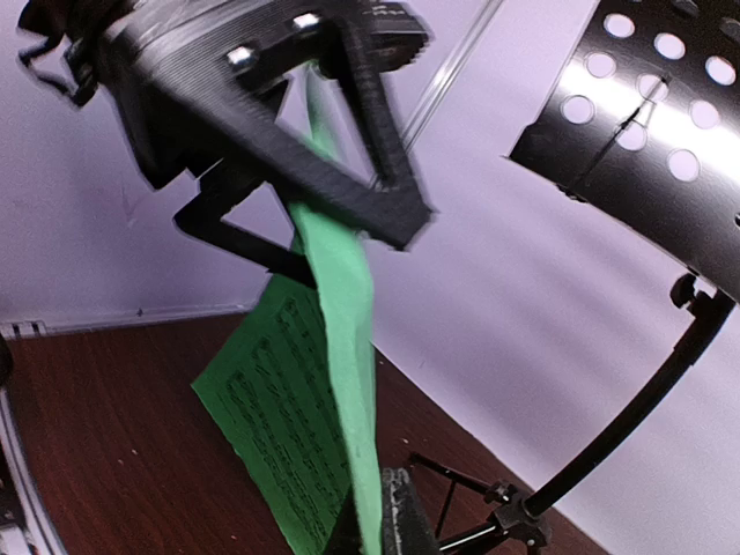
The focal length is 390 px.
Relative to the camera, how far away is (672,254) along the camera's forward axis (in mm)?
193

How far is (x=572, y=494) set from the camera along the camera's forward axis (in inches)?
25.41

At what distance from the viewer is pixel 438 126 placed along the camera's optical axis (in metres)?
0.803

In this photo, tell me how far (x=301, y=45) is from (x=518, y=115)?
29.64 inches

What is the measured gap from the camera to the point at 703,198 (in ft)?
0.601

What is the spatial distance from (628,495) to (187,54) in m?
0.901

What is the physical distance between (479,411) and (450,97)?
2.197 feet

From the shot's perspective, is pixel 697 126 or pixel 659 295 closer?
pixel 697 126

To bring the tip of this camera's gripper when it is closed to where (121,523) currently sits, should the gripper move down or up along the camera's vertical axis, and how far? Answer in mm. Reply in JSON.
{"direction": "down", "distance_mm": 180}

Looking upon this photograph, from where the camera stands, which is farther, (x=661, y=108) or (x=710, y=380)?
(x=710, y=380)

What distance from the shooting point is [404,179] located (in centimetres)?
9.9

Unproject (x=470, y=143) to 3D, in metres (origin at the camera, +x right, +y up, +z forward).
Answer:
(0.197, 0.272, 0.772)

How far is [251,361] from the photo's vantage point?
20.8 centimetres

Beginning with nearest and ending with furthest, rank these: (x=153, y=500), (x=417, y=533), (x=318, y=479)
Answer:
(x=417, y=533) < (x=318, y=479) < (x=153, y=500)

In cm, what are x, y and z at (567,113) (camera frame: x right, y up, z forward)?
(13.5, 11.3, 23.8)

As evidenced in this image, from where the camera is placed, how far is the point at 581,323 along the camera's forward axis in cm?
66.3

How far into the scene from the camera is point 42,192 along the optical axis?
346mm

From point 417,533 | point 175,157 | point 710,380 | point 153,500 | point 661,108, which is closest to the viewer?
point 417,533

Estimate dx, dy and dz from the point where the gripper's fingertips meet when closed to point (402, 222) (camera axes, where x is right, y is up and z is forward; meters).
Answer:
(0.005, 0.068, 0.007)

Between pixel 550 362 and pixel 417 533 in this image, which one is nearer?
pixel 417 533

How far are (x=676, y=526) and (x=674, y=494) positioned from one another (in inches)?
3.43

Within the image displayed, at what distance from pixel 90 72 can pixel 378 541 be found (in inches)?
6.86

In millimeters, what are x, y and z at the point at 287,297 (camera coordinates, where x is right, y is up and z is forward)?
(-41, -11, 178)

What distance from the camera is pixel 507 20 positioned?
71.8 centimetres

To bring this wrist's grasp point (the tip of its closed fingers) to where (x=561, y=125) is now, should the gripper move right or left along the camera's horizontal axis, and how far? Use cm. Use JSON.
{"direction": "right", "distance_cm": 12.8}

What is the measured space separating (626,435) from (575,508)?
0.587m

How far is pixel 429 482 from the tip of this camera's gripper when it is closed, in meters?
0.550
